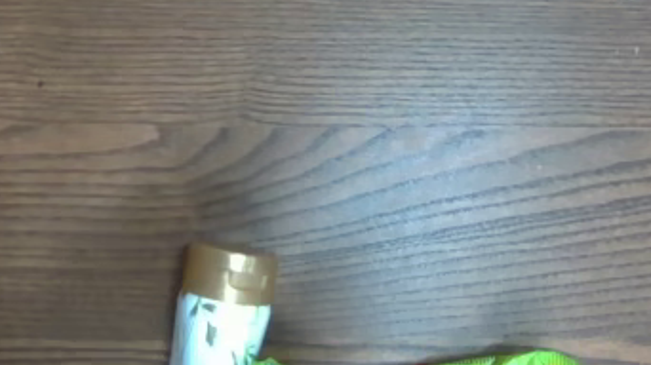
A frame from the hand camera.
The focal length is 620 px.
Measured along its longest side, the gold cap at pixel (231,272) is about 2 inches.
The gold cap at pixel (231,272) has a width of 1 inch.
